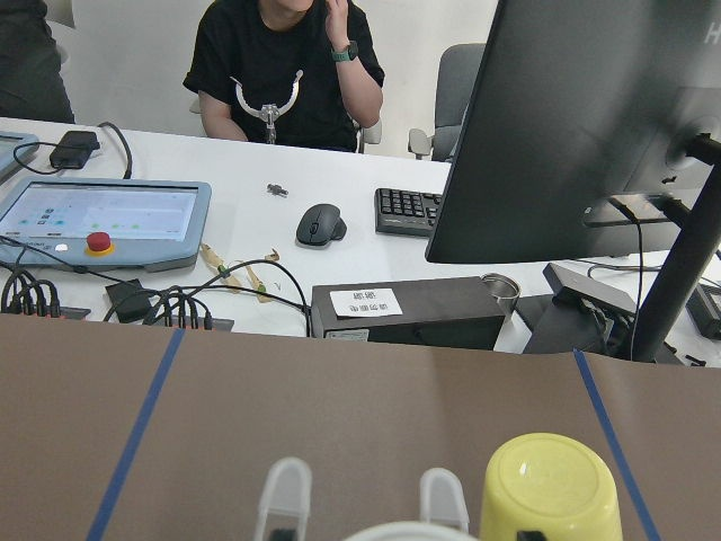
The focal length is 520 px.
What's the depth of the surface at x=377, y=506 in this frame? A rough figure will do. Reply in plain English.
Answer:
It's 38cm away.
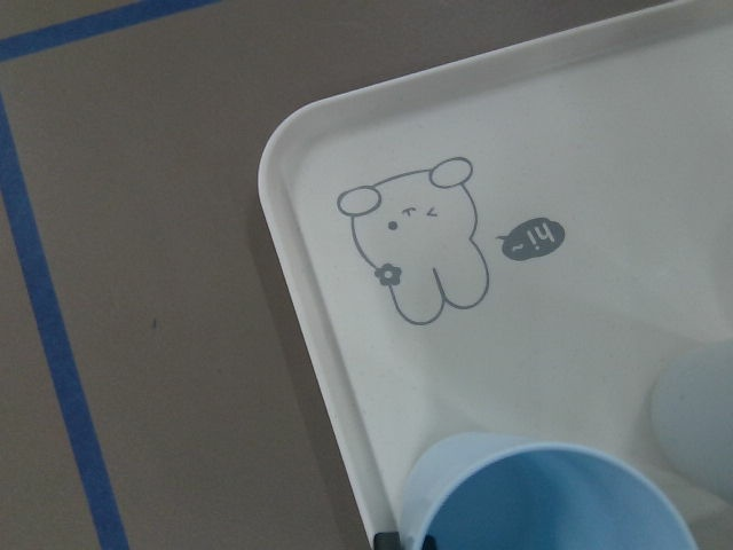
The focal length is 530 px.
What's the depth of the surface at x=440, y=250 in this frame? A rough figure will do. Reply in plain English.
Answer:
It's 22cm away.
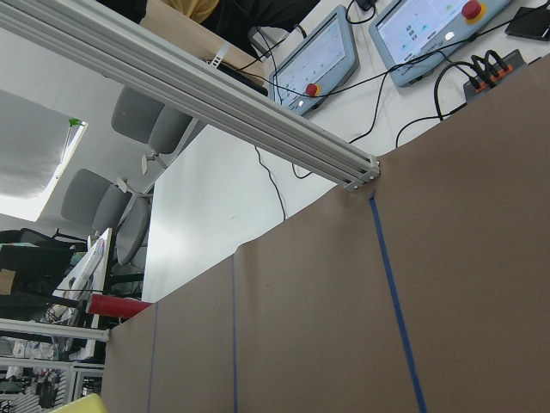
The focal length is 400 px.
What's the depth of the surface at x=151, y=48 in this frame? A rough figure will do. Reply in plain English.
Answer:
It's 41cm away.
